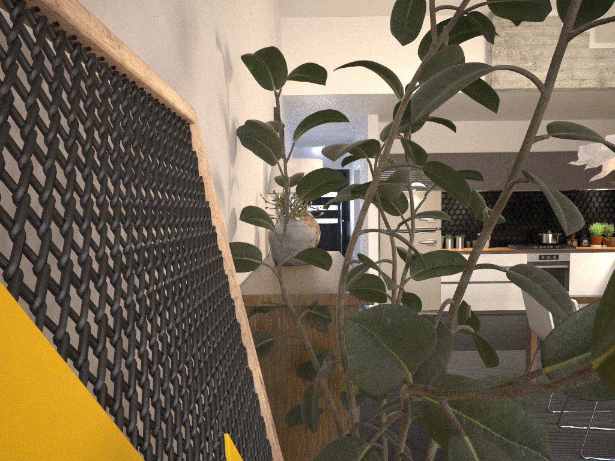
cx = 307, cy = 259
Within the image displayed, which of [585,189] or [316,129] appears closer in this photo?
[585,189]

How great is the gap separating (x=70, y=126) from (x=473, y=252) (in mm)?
694

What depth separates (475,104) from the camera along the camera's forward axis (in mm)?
6519

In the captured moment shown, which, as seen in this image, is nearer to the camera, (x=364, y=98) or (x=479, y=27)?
(x=479, y=27)

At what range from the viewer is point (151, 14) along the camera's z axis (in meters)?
0.88

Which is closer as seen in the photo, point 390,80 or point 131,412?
point 131,412

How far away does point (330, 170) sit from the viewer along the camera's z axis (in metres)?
1.71

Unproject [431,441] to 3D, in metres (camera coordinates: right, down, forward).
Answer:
(0.24, 0.36, 1.04)

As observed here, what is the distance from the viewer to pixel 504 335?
608cm

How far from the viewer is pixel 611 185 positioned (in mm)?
7446

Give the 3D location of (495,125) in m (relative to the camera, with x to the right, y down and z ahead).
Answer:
(2.73, -1.96, 7.72)

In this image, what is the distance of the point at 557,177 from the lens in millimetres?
7439

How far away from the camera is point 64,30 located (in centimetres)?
41

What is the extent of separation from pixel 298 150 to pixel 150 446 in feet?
33.9

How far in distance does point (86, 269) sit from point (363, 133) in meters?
7.70

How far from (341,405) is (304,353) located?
0.70 ft

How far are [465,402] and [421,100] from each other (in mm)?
439

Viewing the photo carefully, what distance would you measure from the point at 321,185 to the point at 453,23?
0.70m

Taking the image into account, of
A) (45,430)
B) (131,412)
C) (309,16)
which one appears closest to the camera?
(45,430)

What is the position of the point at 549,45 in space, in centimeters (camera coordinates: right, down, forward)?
(256, -227, 562)

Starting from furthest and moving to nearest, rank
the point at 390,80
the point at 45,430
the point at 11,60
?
the point at 390,80 > the point at 11,60 > the point at 45,430

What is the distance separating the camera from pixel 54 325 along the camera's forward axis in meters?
0.30

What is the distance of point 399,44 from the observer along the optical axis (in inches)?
228
